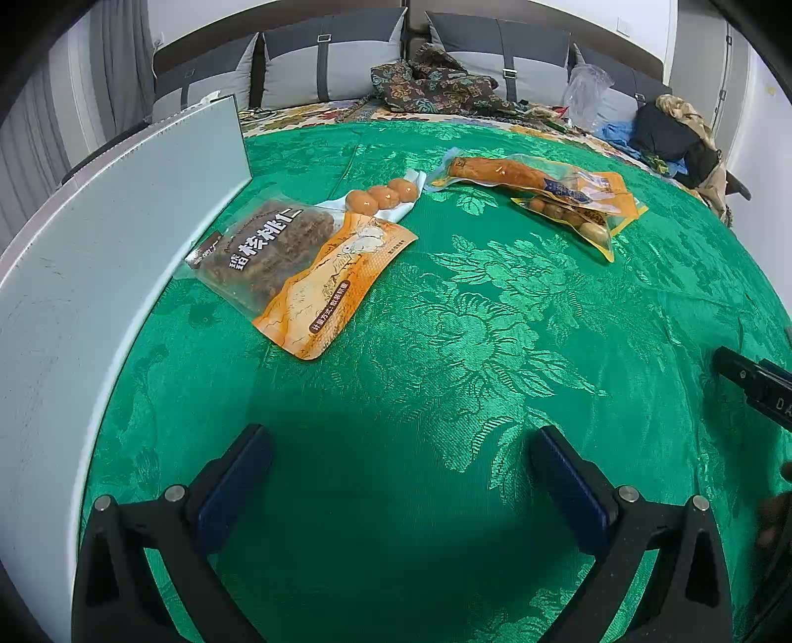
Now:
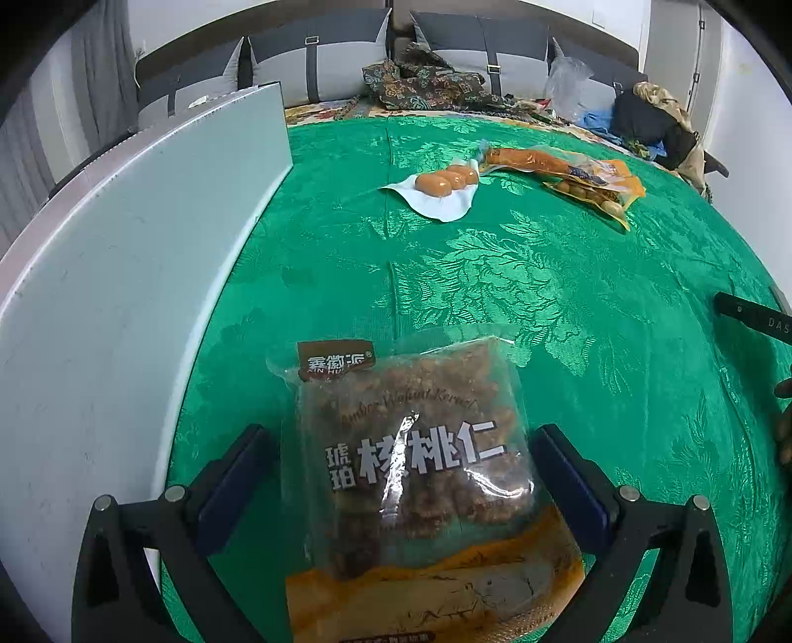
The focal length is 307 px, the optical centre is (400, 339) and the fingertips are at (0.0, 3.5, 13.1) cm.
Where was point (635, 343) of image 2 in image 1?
[571, 426]
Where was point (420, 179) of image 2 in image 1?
[348, 198]
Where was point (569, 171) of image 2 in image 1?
[543, 186]
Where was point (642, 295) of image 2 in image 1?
[606, 352]
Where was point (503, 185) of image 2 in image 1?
[459, 202]
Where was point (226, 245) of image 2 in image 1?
[156, 274]
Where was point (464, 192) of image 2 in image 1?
[392, 212]
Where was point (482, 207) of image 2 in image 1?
[417, 231]
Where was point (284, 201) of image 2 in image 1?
[225, 221]
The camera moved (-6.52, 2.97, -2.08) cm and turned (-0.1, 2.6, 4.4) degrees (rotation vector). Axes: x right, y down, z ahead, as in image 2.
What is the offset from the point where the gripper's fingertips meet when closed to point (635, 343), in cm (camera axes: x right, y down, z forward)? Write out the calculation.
In image 1: (571, 426)
Lens distortion: too large to triangulate
Depth ≈ 13.9 cm
Right of the camera ≈ 13.6 cm
Down from the camera ≈ 0.2 cm
Offset = (right, down, depth) − fingertips = (13.6, 0.2, 13.9) − (0.0, 3.5, 13.1) = (13.6, -3.3, 0.8) cm
Is that point where the fingertips would close? no
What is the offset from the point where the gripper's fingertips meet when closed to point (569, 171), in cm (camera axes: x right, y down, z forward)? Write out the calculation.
In image 1: (543, 186)
Lens distortion: too large to triangulate
Depth ≈ 22.4 cm
Right of the camera ≈ 15.9 cm
Down from the camera ≈ -15.8 cm
Offset = (right, down, depth) − fingertips = (15.9, -15.8, 22.4) − (0.0, 3.5, 13.1) = (15.9, -19.3, 9.3) cm
Is that point where the fingertips would close? no
